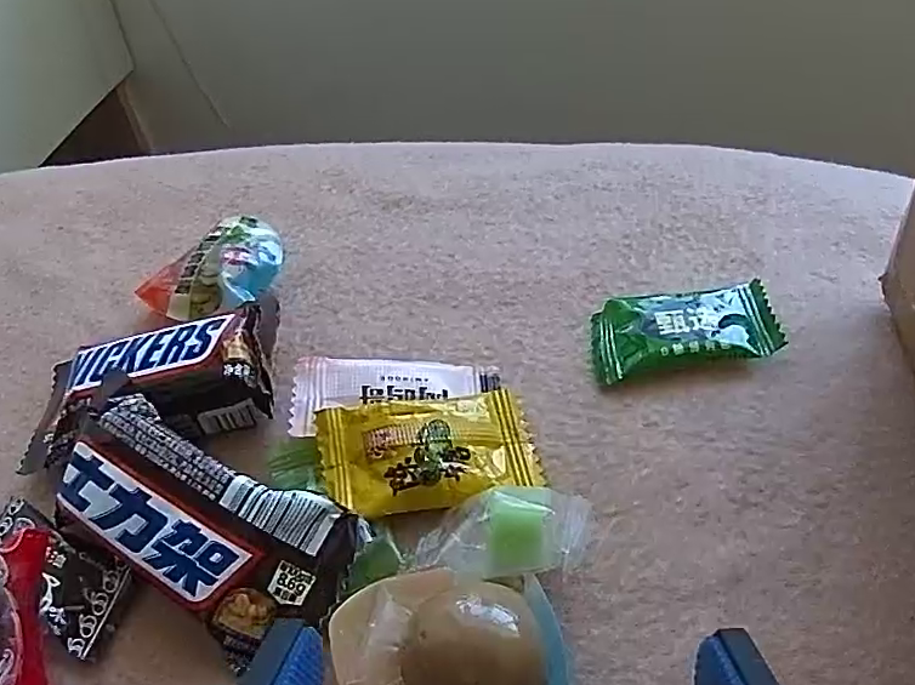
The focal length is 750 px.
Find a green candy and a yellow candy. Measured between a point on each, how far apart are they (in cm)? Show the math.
Green candy: at (635, 330), depth ≈ 17.7 cm
Yellow candy: at (399, 456), depth ≈ 15.5 cm
Gap across the image ≈ 6.1 cm
Depth gap = 17.7 − 15.5 = 2.2 cm
Total distance = √(gap across the image² + depth gap²) = √(6.1² + 2.2²) = 6.5 cm
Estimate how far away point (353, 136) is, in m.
0.668
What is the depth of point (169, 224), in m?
0.231
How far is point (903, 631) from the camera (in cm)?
13.2
